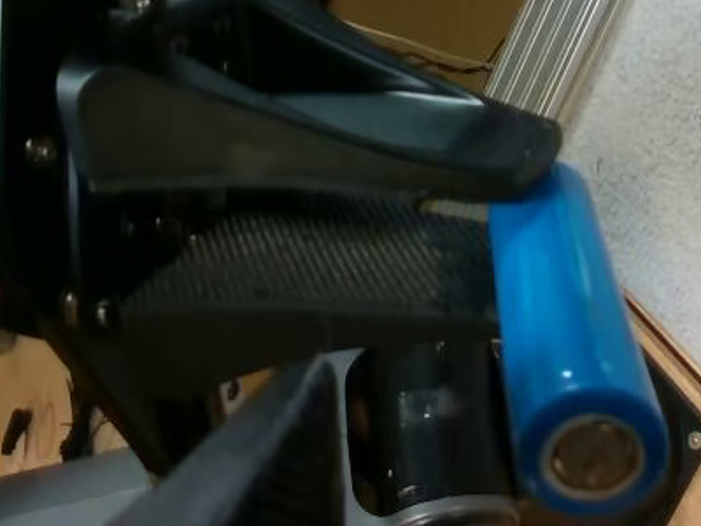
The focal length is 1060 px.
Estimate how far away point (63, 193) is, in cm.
19.2
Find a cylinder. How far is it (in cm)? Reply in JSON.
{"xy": [586, 412], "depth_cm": 12.9}
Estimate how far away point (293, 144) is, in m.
0.177
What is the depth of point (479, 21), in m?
2.174
